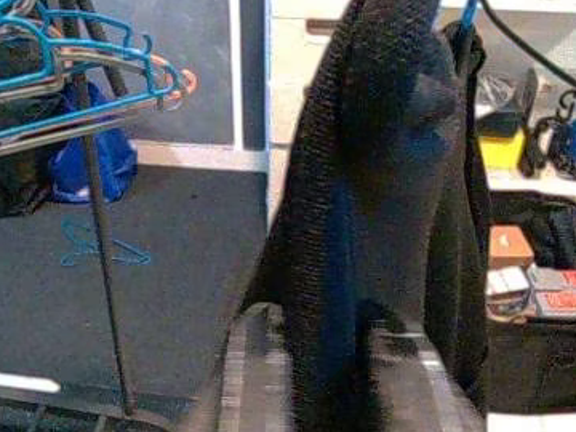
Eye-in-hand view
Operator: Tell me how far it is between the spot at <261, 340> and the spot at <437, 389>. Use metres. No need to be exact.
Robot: 0.02 metres.
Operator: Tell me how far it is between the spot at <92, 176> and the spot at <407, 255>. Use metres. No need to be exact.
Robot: 0.73 metres.
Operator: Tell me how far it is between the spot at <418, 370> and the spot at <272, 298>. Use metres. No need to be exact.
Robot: 0.02 metres.
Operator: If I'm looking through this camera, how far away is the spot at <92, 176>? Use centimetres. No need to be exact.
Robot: 78 centimetres.
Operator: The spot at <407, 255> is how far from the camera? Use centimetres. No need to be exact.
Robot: 9 centimetres.
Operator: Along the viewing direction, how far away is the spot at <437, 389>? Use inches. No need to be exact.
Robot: 3 inches.
